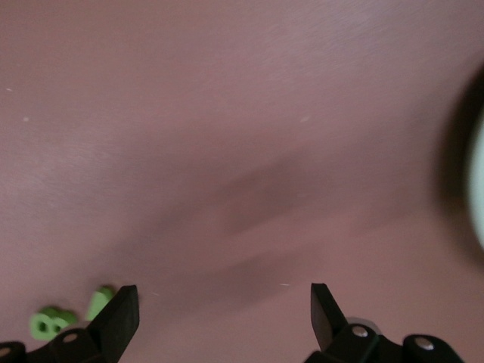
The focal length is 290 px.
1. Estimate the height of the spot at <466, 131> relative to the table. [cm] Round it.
0 centimetres
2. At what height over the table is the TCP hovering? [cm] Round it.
6 centimetres
